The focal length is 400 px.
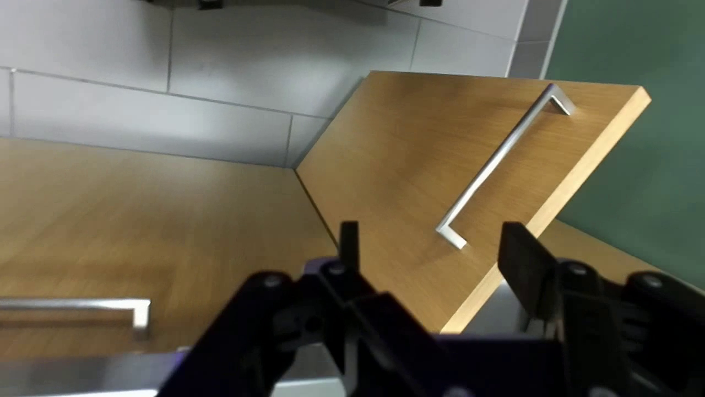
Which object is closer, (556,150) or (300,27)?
(556,150)

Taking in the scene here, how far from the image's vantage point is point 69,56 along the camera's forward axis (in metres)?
0.887

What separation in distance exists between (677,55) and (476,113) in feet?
1.804

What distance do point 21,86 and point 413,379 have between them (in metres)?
1.126

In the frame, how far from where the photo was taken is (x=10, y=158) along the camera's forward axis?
68.4cm

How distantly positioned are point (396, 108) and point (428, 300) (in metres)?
0.410

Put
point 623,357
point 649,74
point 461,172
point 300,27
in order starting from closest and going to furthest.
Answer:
1. point 623,357
2. point 461,172
3. point 649,74
4. point 300,27

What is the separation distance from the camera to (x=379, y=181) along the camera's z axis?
587 mm

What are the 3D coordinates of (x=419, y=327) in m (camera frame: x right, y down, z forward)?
(0.015, 0.028, 0.091)

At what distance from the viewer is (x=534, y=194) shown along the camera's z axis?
1.152 feet

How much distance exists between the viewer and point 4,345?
0.283 metres

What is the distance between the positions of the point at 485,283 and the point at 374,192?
264mm

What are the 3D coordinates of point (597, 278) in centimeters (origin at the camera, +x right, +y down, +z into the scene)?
(7.2, 2.3, 11.9)

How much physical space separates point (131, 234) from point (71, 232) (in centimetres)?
6.1

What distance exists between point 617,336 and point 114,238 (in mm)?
507

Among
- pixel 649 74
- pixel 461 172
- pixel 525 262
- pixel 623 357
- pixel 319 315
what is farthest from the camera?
pixel 649 74

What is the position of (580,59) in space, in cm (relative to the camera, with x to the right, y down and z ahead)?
(52.7, -33.0, 94.5)

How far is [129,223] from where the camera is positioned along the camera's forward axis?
0.518 metres

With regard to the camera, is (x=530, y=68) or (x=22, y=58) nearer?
(x=22, y=58)

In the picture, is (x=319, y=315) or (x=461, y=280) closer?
(x=319, y=315)

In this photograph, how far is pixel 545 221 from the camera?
0.342 meters

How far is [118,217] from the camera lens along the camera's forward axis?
20.78 inches

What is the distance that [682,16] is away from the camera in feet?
2.467
